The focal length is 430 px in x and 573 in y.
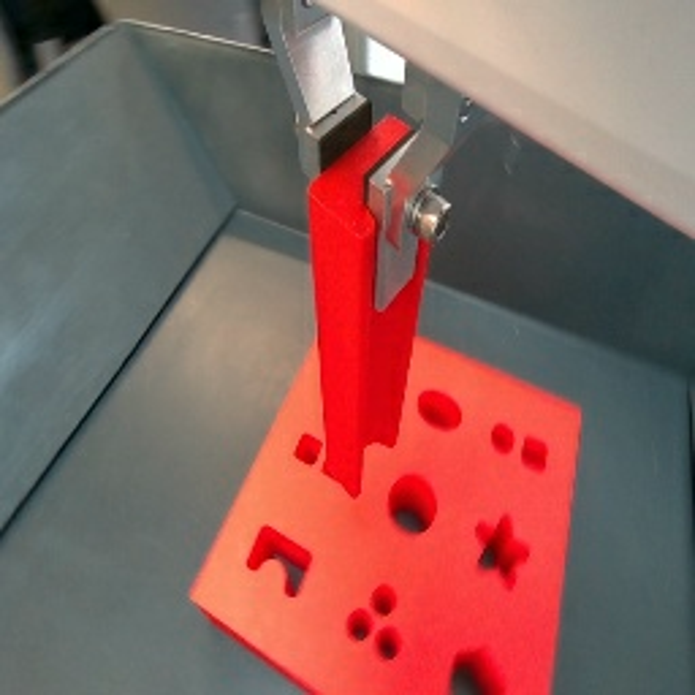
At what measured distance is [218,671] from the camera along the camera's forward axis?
308 mm

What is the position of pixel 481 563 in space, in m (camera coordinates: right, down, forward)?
(0.110, 0.126, 0.326)

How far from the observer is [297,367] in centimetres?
43.4

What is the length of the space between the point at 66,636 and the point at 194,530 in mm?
105

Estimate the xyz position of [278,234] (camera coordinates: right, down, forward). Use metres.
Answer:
(-0.077, -0.106, 0.532)

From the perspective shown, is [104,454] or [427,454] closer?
[427,454]

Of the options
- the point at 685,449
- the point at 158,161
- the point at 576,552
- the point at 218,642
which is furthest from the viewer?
the point at 158,161

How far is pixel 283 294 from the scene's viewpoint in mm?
482

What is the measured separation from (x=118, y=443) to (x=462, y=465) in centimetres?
31.2

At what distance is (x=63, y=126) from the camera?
433 millimetres

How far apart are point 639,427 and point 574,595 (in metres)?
0.149

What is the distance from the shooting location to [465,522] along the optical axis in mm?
306

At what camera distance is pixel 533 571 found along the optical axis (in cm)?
28.9

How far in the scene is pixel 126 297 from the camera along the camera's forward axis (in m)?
0.447

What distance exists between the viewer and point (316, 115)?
4.82 inches

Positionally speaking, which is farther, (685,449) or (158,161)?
(158,161)

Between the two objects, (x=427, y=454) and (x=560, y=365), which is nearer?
(x=427, y=454)

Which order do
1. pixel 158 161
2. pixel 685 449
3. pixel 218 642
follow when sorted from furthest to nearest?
pixel 158 161 → pixel 685 449 → pixel 218 642

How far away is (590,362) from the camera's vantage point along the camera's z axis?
43.0cm

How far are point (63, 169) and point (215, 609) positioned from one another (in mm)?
362

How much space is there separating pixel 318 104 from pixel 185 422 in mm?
336

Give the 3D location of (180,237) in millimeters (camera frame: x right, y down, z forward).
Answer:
(-187, -97, 497)

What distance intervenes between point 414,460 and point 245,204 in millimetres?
349
